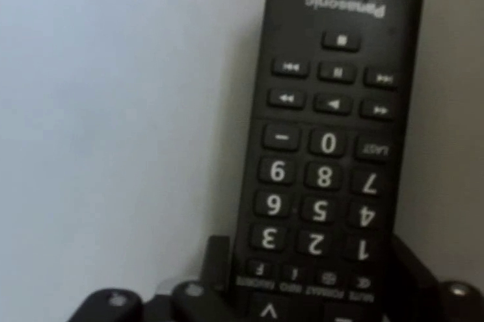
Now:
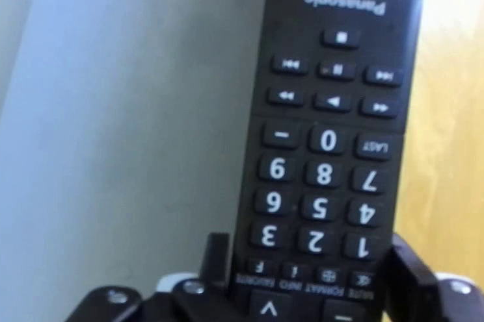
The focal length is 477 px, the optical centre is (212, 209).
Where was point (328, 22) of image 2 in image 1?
moved
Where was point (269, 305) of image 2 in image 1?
moved
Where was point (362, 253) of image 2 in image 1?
moved
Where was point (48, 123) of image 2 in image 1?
[93, 80]
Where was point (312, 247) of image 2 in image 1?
moved
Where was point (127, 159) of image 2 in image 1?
hidden
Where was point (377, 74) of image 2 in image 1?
moved
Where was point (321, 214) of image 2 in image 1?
moved
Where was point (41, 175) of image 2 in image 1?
[88, 216]
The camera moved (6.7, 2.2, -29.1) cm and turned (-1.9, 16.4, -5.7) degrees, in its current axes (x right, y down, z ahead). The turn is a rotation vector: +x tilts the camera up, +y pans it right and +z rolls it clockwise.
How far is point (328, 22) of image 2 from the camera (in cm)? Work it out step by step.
In image 1: it moved, so can't triangulate
Estimated depth ≈ 15.3 cm
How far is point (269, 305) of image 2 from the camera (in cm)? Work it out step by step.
In image 1: it moved, so can't triangulate
Estimated depth ≈ 15.2 cm
